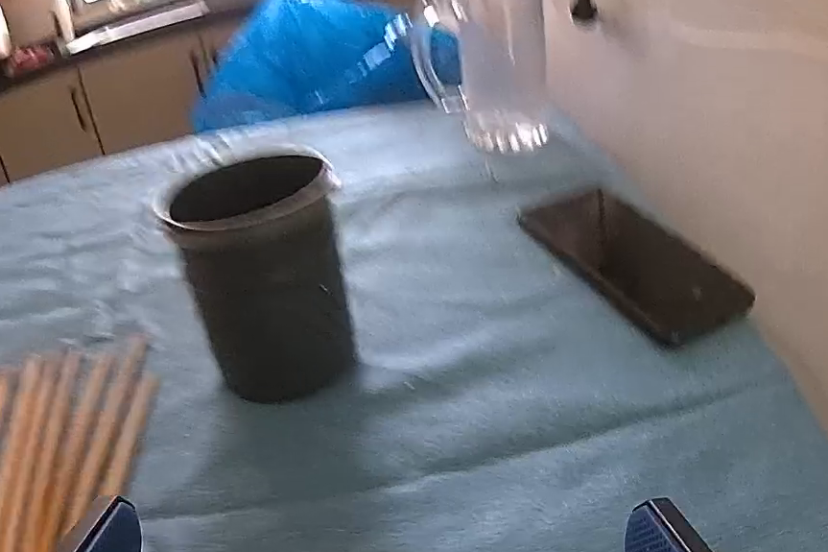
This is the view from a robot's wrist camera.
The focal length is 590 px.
Question: If the camera panned left, would the black phone at x=646, y=270's distance from the centre of the view grow?
Answer: yes

Question: Which half of the photo would you search to find the black phone at x=646, y=270, right or left?
Answer: right

